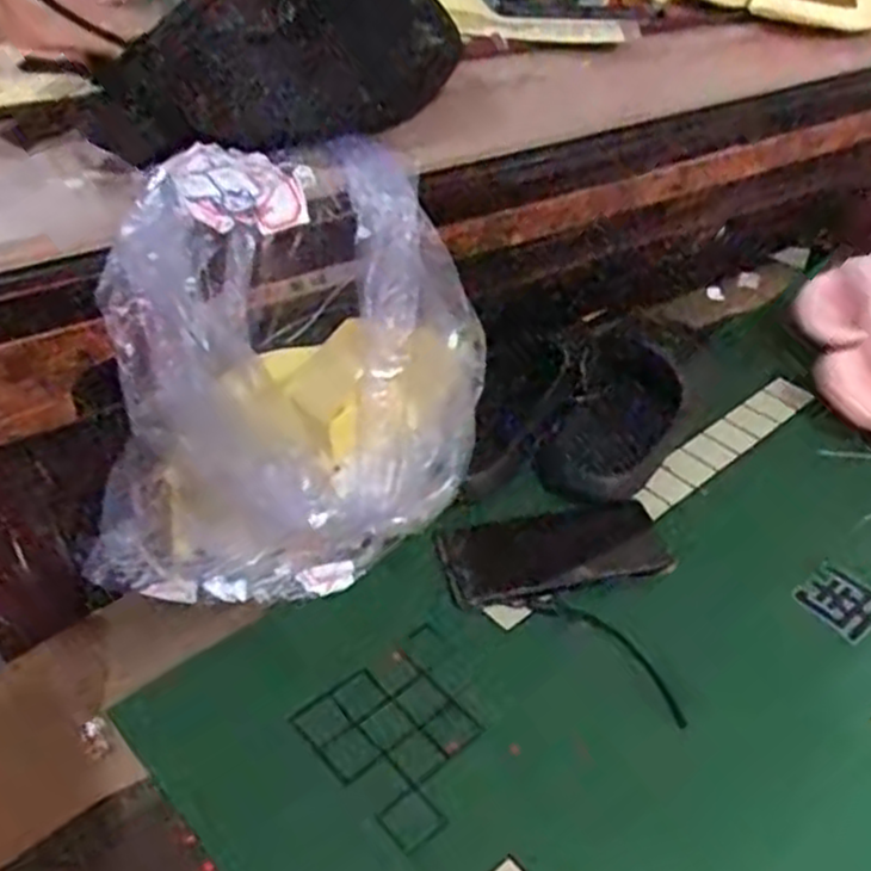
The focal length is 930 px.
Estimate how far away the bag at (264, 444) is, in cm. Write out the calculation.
Opposite edges: (257, 152), (257, 603)
Physical span across the line of sight ≈ 28.8 cm
Span in the image = 603 − 152 = 451 px
Depth = focal length × physical span ÷ span in the image = 930 × 28.8 ÷ 451 = 59.4 cm
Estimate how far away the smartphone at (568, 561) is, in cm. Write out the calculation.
Opposite edges: (446, 576), (660, 538)
Physical span across the line of sight ≈ 15.7 cm
Span in the image = √((660 − 446)² + (576 − 538)²) = 217 px
Depth = focal length × physical span ÷ span in the image = 930 × 15.7 ÷ 217 = 67.3 cm
